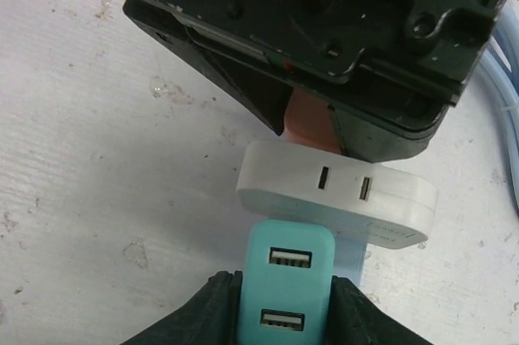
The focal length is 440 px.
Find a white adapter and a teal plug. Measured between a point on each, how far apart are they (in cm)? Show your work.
White adapter: at (303, 184), depth ~ 13.5 cm
Teal plug: at (285, 289), depth ~ 12.6 cm
Difference in the image plane ~ 3.2 cm
Depth difference = 13.5 - 12.6 = 0.9 cm
Total distance = sqrt(difference in the image plane**2 + depth difference**2) = sqrt(3.2**2 + 0.9**2) = 3.3 cm
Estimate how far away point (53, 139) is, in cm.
19.1
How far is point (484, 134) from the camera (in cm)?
27.6
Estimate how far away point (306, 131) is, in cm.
15.0
